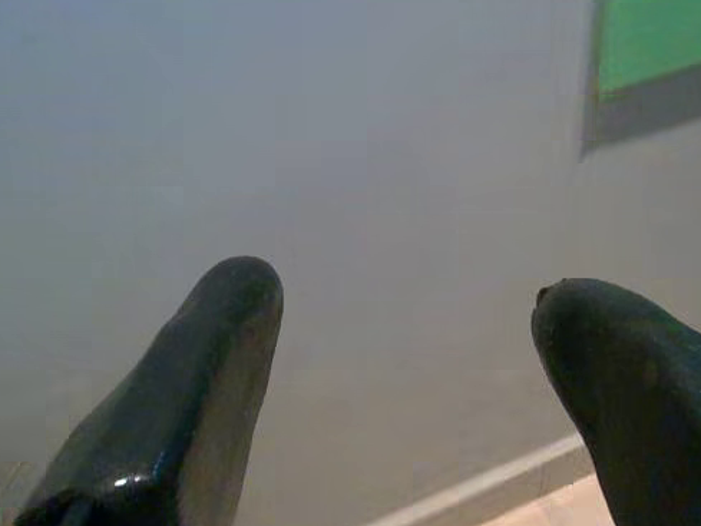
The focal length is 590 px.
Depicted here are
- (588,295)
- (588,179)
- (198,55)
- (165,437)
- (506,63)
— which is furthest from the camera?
(588,179)

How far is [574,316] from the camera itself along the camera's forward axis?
0.09 metres

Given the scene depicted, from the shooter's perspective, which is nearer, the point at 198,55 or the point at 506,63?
the point at 198,55

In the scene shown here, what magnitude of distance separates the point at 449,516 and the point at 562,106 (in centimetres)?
54.7

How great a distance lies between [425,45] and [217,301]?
0.37 metres

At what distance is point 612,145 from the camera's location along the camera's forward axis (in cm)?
52.1

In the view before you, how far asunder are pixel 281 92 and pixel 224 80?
39mm

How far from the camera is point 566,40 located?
445 mm

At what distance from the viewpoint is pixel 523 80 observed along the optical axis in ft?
1.49

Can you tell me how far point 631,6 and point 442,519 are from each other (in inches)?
24.94

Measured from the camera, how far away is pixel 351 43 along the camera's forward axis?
15.46 inches

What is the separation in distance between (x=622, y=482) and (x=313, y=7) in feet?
1.17

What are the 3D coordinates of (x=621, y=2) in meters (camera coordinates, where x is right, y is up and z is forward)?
(0.208, 0.200, 0.437)

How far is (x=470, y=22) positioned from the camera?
1.350 ft

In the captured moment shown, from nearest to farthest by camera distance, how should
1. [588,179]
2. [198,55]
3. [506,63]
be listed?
1. [198,55]
2. [506,63]
3. [588,179]

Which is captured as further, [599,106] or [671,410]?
[599,106]

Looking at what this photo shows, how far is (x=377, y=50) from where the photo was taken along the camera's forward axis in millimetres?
401

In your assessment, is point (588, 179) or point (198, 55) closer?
point (198, 55)

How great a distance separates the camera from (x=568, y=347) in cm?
9.1

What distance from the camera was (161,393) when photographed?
64 mm

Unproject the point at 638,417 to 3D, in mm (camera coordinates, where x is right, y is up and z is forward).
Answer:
(36, -19, 71)

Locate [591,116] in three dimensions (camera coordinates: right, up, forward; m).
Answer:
(0.209, 0.126, 0.495)
